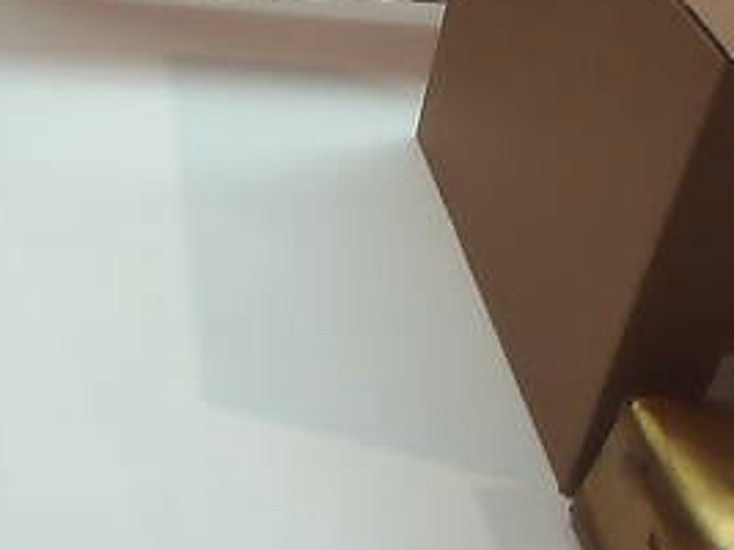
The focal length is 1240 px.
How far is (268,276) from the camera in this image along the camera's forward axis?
0.508m

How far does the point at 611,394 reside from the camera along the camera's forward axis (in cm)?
42.0

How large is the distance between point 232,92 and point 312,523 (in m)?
0.275

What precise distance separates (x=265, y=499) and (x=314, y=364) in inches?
2.78

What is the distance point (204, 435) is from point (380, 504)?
64mm

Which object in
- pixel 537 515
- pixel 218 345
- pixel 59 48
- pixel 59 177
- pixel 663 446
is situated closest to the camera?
pixel 663 446

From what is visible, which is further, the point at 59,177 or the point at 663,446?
the point at 59,177

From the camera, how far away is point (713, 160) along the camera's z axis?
0.365 meters

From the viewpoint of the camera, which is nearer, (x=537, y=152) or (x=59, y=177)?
(x=537, y=152)

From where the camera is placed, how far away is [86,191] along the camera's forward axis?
528 millimetres

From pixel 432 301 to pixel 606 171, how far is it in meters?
0.123

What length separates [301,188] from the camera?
0.563m

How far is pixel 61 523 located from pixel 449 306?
19.4 centimetres

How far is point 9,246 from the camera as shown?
0.486 metres

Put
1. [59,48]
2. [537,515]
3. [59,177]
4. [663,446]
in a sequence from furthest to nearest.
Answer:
[59,48], [59,177], [537,515], [663,446]

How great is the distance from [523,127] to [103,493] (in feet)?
0.693

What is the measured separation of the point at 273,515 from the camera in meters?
0.409

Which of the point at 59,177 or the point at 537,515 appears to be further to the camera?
the point at 59,177

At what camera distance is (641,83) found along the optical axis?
39.2 cm

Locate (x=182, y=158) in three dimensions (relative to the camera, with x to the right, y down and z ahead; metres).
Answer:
(-0.084, -0.053, 0.563)

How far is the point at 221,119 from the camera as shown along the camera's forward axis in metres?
0.597

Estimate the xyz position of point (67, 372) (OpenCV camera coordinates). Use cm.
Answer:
(-10.6, 3.5, 43.9)

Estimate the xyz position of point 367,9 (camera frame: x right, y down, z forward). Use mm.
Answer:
(0, -157, 729)
